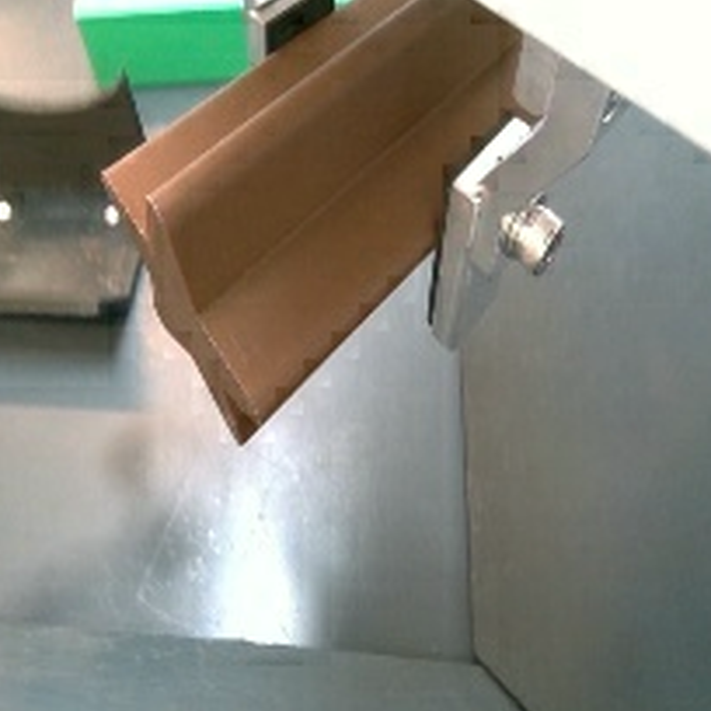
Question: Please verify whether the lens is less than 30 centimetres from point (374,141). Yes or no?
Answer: Yes

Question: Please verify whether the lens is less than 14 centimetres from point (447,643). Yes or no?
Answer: No

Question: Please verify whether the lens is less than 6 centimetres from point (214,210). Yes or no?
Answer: No

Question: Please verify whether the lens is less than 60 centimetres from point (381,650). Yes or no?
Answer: Yes

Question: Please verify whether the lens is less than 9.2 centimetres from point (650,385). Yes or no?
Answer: No

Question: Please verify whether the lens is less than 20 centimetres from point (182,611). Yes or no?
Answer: No

